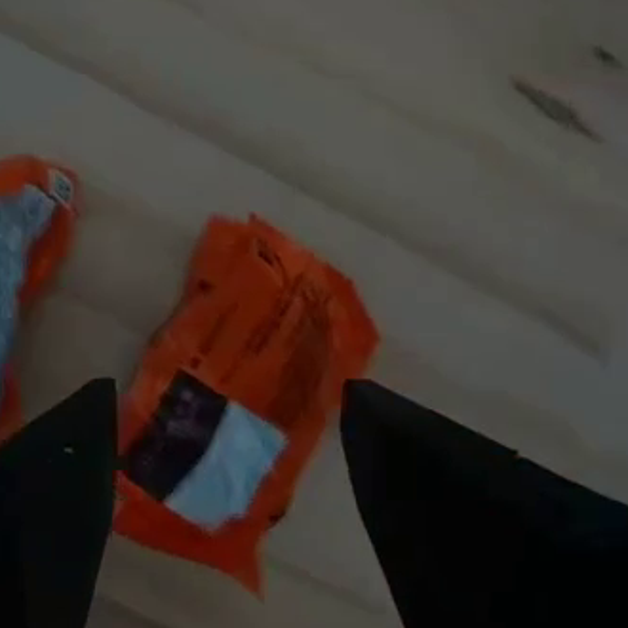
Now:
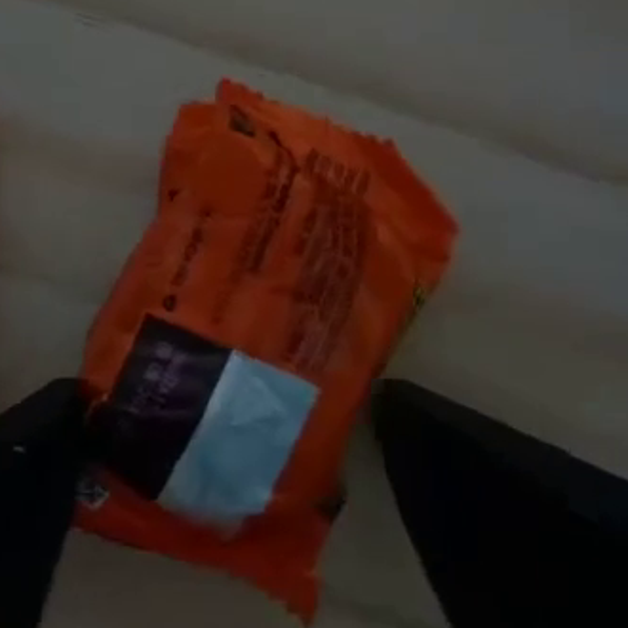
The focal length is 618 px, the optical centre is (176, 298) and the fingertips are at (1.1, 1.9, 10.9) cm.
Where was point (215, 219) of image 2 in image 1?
[237, 315]
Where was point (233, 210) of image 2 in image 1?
[250, 311]
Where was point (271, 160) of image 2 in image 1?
[281, 283]
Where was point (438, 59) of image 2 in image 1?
[397, 192]
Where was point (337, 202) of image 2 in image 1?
[315, 316]
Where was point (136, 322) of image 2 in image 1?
[171, 372]
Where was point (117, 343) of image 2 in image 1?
[157, 385]
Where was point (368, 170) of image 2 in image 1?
[331, 293]
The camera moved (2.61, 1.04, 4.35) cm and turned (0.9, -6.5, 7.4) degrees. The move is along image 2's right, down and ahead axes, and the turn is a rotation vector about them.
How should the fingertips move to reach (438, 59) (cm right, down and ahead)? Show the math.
Same point in image 1: (397, 192)
Lens distortion: small
With the camera's turn undone = (397, 192) rotated by (-0.9, 6.5, -7.4) degrees = (463, 164)
Parallax in y = 164 - 59 = 105 px
Pixels from centre = 164 - 298 = -134 px
Depth = (focal length × move down - pixels from centre × move ahead) / parallax = (618 × 1.04 - (-134) × 4.35) / 105 = (642.72 - (-582.9)) / 105 = 1225.62 / 105 = 11.7 cm
Right of the camera = (x - centre x) × depth / focal length = (438 - 176) × 11.7 / 618 = 5.0 cm
Down from the camera = (y - centre y) × depth / focal length = (59 - 298) × 11.7 / 618 = -4.5 cm
Offset = (right, down, depth) - fingertips = (5.0, -4.5, 11.7) - (1.1, 1.9, 10.9) = (3.9, -6.4, 0.8) cm
Between the fingers? no
